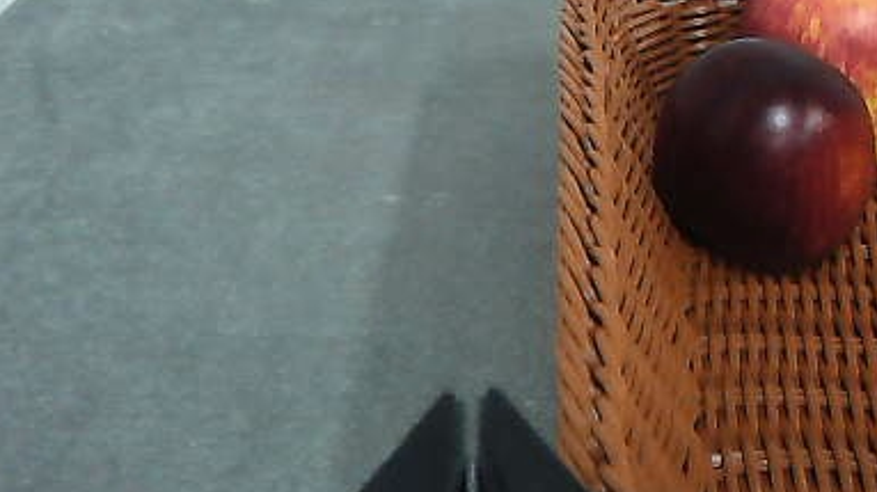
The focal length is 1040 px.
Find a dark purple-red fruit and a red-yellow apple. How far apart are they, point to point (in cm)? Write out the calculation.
Dark purple-red fruit: at (763, 138), depth ≈ 28.6 cm
Red-yellow apple: at (859, 1), depth ≈ 32.1 cm
Difference in the image plane ≈ 5.8 cm
Depth difference = 32.1 - 28.6 = 3.5 cm
Total distance = sqrt(difference in the image plane^2 + depth difference^2) = sqrt(5.8^2 + 3.5^2) = 6.8 cm
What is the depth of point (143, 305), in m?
0.327
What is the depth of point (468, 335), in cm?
30.9
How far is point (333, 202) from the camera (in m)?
0.371
